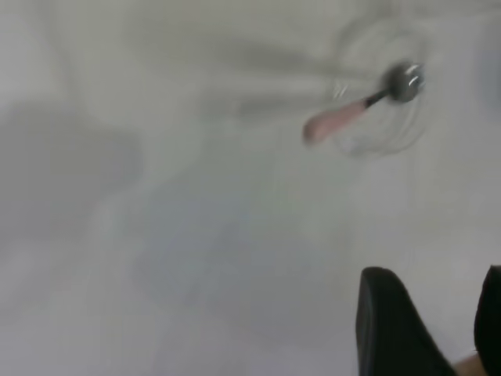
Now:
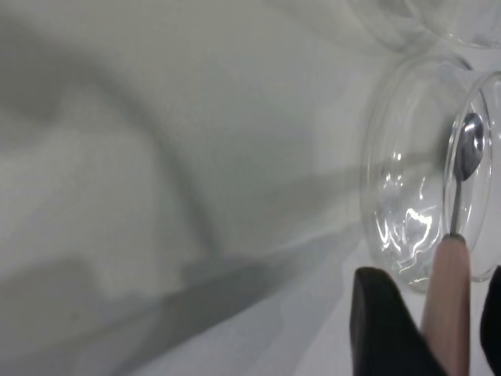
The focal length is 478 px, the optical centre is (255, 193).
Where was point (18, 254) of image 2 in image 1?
[164, 51]
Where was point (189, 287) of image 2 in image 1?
[223, 100]
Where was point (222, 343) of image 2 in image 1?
[232, 136]
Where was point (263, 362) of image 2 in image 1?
[250, 158]
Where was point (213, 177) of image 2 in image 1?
[245, 53]
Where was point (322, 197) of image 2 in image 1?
[300, 88]
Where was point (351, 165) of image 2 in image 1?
[320, 78]
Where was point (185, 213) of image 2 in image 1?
[229, 65]
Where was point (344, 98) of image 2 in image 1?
[324, 40]
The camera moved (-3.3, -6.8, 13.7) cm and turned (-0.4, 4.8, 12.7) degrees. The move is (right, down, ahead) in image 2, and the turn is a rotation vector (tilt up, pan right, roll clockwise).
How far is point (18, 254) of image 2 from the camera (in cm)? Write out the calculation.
In image 1: (164, 51)
Lens distortion: small
Without the rotation = (164, 51) rotated by (0.4, -4.8, -12.7) degrees = (91, 73)
Shift in y = 73 − 254 = -181 px
Pixels from centre = 73 − 193 = -120 px
Depth = (focal length × move down − pixels from centre × move ahead) ÷ shift = (478 × (-6.8) − (-120) × 13.7) ÷ (-181) = (-3250.4 − (-1644)) ÷ (-181) = -1606.4 ÷ (-181) = 8.9 cm
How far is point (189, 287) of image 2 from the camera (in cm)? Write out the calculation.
In image 1: (223, 100)
Lens distortion: small
Without the rotation = (223, 100) rotated by (0.4, -4.8, -12.7) degrees = (162, 109)
Shift in y = 109 − 287 = -178 px
Pixels from centre = 109 − 193 = -84 px
Depth = (focal length × move down − pixels from centre × move ahead) ÷ shift = (478 × (-6.8) − (-84) × 13.7) ÷ (-178) = (-3250.4 − (-1150.8)) ÷ (-178) = -2099.6 ÷ (-178) = 11.8 cm
